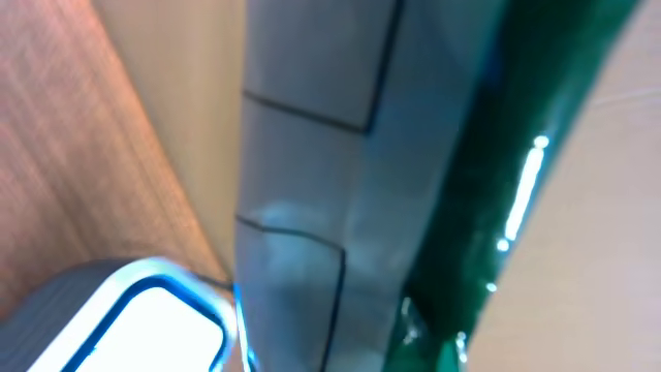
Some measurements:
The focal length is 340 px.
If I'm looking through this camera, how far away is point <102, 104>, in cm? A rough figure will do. 24
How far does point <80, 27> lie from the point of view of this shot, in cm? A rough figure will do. 24
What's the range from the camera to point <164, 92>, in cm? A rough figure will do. 26
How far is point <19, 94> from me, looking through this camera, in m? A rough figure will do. 0.20
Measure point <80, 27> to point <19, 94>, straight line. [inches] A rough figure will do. 3
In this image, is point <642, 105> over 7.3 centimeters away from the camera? yes
